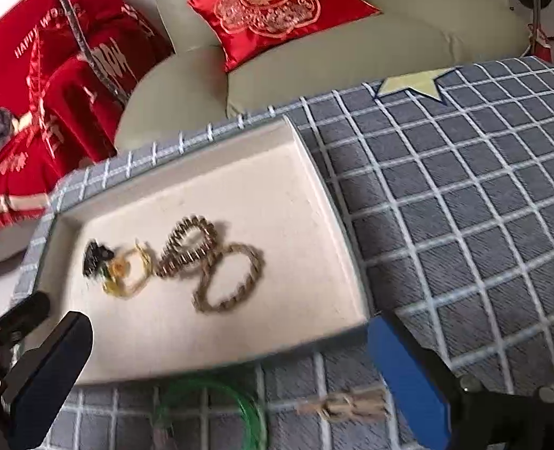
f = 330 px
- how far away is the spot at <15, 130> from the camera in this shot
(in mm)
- 1065 mm.
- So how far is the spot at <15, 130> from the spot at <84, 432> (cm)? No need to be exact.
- 145 cm.
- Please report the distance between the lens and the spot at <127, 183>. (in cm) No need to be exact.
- 32 cm.
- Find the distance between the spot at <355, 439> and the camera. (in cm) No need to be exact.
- 16 cm.
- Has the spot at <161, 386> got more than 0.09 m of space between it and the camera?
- Yep.
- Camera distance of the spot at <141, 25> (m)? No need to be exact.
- 1.13 m.
